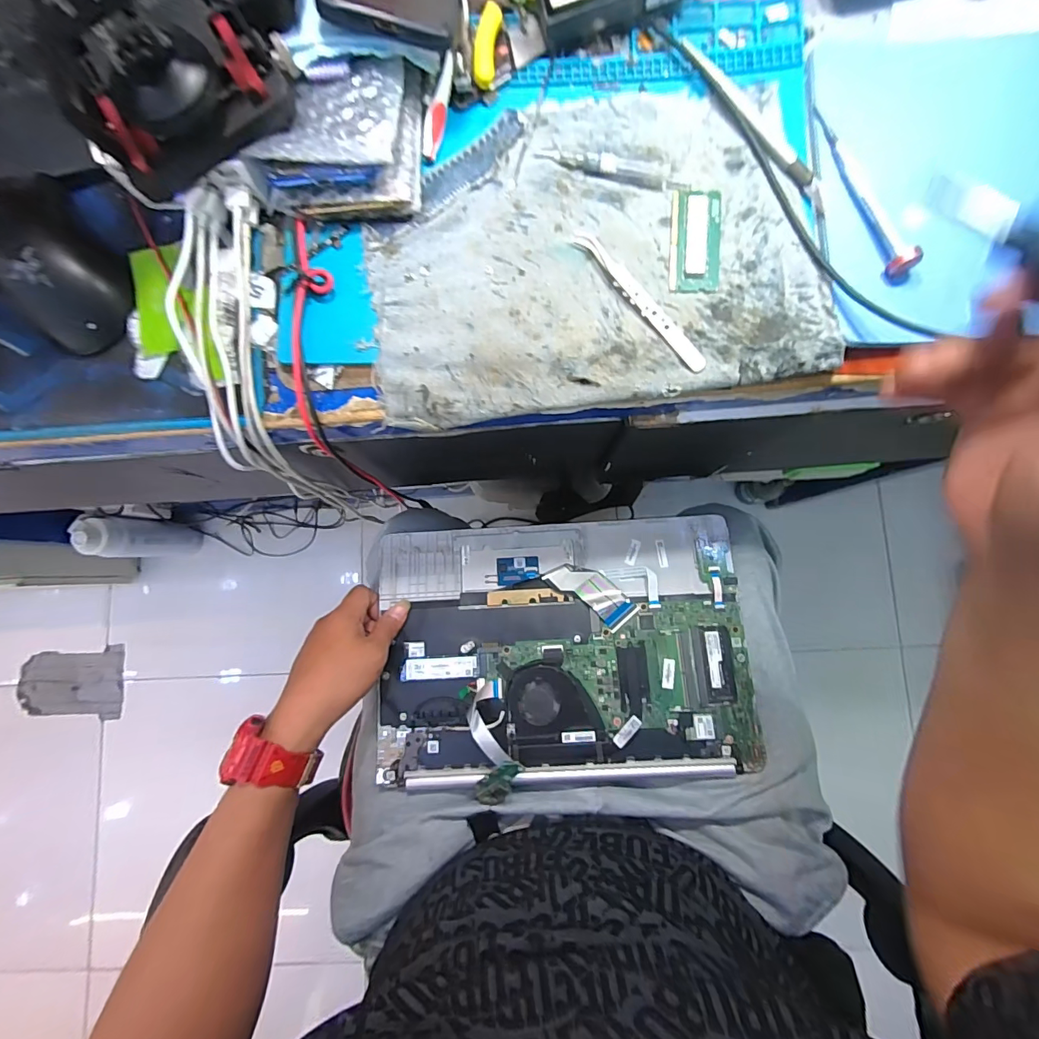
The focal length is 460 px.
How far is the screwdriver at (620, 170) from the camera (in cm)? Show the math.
Edges: (537, 151), (687, 186)
Actual span parallel to the image plane ~ 10.1 cm
Apparent span = sqrt((687 - 537)**2 + (186 - 151)**2) = 154 px
Distance from the camera = focal length * actual span / apparent span = 460 * 10.1 / 154 = 30.2 cm
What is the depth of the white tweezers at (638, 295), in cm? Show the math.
Edges: (578, 234), (703, 370)
Actual span parallel to the image plane ~ 11.8 cm
Apparent span = sqrt((703 - 578)**2 + (370 - 234)**2) = 185 px
Distance from the camera = focal length * actual span / apparent span = 460 * 11.8 / 185 = 29.3 cm
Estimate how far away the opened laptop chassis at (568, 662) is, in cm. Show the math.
Edges: (376, 689), (753, 689)
Actual span parallel to the image plane ~ 36.5 cm
Apparent span = 753 - 376 = 377 px
Distance from the camera = focal length * actual span / apparent span = 460 * 36.5 / 377 = 44.5 cm
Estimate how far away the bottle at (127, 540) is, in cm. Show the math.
Edges: (69, 537), (203, 537)
Actual span parallel to the image plane ~ 28.4 cm
Apparent span = 203 - 69 = 134 px
Distance from the camera = focal length * actual span / apparent span = 460 * 28.4 / 134 = 97.5 cm
